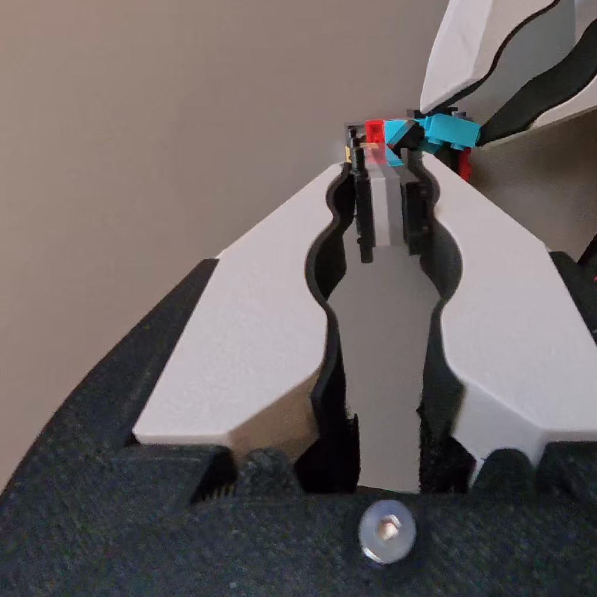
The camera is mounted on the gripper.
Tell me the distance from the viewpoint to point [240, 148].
181 millimetres

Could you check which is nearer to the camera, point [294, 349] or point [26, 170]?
point [294, 349]

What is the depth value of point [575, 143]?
181 millimetres

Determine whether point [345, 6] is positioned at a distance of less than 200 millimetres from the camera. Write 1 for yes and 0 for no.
1

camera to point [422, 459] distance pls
241 millimetres

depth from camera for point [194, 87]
172 millimetres

